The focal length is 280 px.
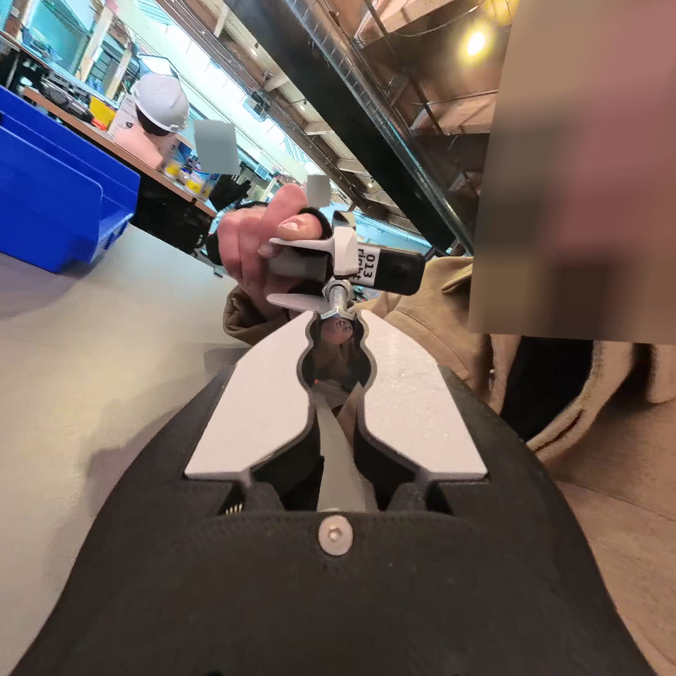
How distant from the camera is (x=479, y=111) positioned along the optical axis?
10.123 ft

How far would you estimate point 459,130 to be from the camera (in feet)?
11.083

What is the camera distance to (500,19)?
2364 mm

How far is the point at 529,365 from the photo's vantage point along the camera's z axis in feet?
0.934

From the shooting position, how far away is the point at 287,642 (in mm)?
38

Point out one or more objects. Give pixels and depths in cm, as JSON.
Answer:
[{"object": "grey table", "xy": [92, 347], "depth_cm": 23.2}, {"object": "silver hex-headed bolt", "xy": [336, 299], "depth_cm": 15.2}]

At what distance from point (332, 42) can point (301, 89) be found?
734 mm

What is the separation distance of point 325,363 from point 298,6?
12.885 feet

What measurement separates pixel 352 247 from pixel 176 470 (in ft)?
0.492

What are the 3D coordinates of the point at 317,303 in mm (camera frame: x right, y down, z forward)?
(-15, -25, 204)

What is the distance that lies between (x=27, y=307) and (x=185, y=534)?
11.30 inches

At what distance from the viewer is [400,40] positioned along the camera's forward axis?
3.098 metres

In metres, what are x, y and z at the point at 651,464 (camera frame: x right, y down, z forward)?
(0.209, 0.085, 0.189)

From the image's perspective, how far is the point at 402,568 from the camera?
0.045m

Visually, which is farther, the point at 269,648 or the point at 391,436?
the point at 391,436

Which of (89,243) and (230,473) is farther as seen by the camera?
(89,243)

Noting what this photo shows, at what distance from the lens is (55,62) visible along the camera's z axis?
427.0 cm

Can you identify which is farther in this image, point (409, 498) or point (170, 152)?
point (170, 152)
